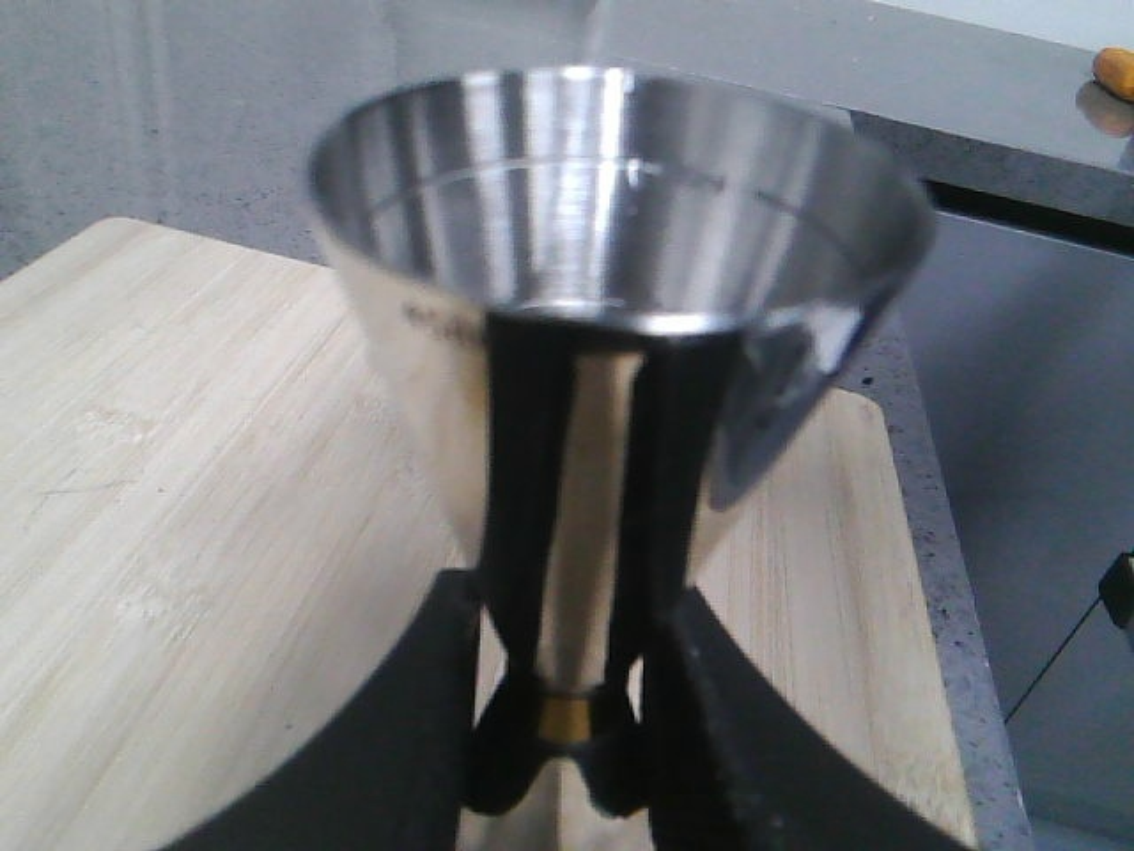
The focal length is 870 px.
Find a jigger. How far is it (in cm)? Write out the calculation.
Pixel: (612, 273)
Endpoints: (616, 67), (643, 810)
Size in pixels = √((643 − 616)² + (810 − 67)²) = 743 px
Physical size ≈ 9.6 cm
Distance = focal length × physical size ÷ size in pixels = 870 × 9.6 ÷ 743 = 11.2 cm
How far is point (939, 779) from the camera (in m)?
0.196
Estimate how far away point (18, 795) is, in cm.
15.8
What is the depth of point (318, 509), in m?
0.229
